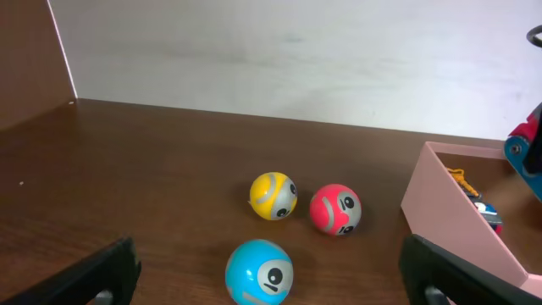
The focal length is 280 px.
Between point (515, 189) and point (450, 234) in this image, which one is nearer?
point (450, 234)

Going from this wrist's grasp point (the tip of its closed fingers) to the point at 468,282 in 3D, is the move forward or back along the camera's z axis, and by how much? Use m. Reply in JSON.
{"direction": "back", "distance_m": 0.032}

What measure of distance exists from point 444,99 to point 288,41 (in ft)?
1.158

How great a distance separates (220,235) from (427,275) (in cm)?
27.3

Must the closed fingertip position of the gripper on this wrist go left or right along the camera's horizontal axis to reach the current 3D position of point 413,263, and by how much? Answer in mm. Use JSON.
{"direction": "right", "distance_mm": 46}

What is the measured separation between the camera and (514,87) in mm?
552

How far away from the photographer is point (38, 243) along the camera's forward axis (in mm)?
301

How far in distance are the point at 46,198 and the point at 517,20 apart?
823 millimetres

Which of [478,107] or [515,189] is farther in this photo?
[478,107]

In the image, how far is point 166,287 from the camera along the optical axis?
10.39 inches

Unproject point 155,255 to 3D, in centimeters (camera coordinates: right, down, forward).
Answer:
(-12.7, 11.0, 29.6)

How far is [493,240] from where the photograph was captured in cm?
20.8

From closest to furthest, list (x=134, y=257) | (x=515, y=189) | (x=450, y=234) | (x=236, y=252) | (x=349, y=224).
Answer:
(x=134, y=257) < (x=236, y=252) < (x=450, y=234) < (x=349, y=224) < (x=515, y=189)

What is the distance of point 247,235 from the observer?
32.6cm

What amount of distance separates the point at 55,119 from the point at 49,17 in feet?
0.766

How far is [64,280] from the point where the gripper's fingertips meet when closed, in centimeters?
5.7

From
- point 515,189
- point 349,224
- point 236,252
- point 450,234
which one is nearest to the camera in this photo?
point 236,252

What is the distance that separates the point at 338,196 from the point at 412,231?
0.120 metres

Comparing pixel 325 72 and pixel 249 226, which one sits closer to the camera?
pixel 249 226

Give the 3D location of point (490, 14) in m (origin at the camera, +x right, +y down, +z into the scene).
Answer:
(0.402, -0.255, 0.501)

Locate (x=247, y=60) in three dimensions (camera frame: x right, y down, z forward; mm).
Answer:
(-54, -202, 600)

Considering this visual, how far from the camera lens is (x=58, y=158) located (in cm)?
45.2

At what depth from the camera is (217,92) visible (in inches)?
25.33

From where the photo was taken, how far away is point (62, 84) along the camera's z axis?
652 mm

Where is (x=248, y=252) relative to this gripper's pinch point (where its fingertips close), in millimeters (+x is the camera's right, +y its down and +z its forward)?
(-19, 49, 136)

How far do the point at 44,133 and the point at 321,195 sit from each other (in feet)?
1.793

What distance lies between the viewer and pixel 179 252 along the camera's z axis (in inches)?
11.83
